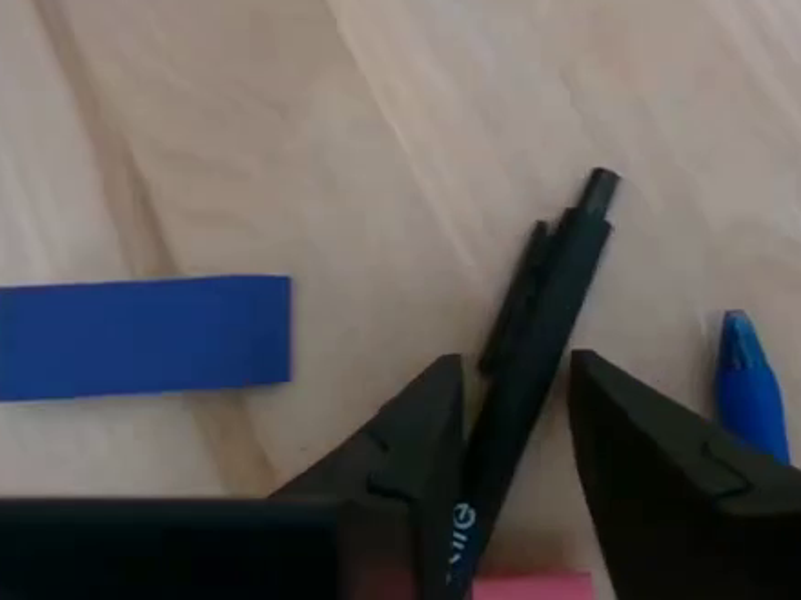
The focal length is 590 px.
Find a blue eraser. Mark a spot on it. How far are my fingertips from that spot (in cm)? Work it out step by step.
Where the fingertips would meet: at (513, 376), depth ≈ 10.9 cm
Blue eraser: at (141, 335), depth ≈ 9.4 cm
Ahead = object depth - fingertip depth = 9.4 - 10.9 = -1.5 cm
Right of the fingertips ≈ -6.1 cm
Down from the fingertips ≈ -0.9 cm
Total distance = √(ahead² + right² + down²) = √((-1.5)² + (-6.1)² + (-0.9)²) = 6.3 cm
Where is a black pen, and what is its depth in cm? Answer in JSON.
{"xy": [536, 339], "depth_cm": 9.6}
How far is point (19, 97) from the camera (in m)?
0.101
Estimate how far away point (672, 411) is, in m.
0.079
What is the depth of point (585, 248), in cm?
9.9
